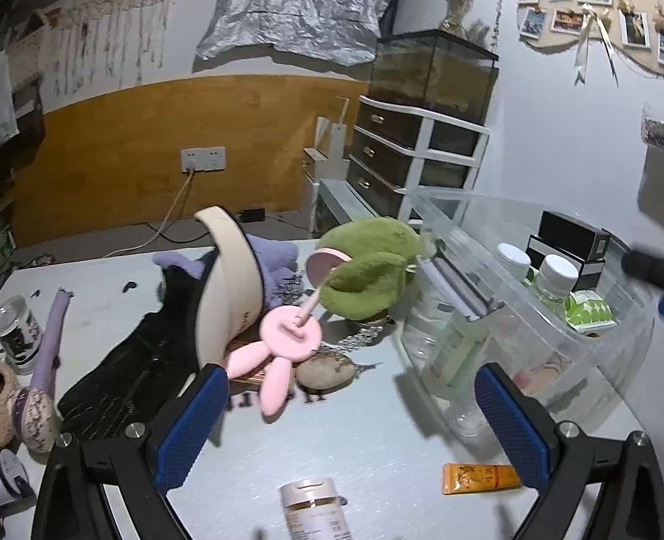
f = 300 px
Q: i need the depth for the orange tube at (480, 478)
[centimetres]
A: 22.5 centimeters
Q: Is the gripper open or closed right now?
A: It is open.
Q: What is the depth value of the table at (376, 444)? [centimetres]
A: 27.4 centimeters
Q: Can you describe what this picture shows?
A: A gripper with blue pads reaches over a cluttered white table holding a pile of soft items, a pink object with rounded prongs, a clear bin of bottles and boxes, and an orange tube, with a drawer unit behind.
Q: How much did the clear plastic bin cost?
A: I can't tell what the bin cost from a photo.
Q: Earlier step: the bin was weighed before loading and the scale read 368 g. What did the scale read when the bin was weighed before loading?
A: The scale read 368 g.
